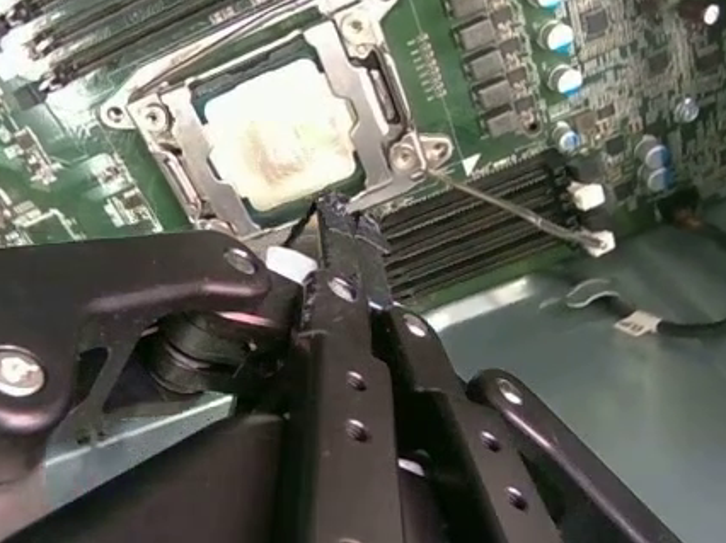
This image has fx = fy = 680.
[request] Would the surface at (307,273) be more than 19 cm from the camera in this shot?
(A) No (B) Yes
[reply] A
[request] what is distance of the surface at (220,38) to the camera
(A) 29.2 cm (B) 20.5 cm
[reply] B
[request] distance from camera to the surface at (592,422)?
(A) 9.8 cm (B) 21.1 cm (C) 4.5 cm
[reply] B
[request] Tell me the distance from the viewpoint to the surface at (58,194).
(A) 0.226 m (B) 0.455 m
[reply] A
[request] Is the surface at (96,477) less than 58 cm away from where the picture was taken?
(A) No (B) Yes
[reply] B
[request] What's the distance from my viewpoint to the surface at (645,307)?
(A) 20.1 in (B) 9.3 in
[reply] B
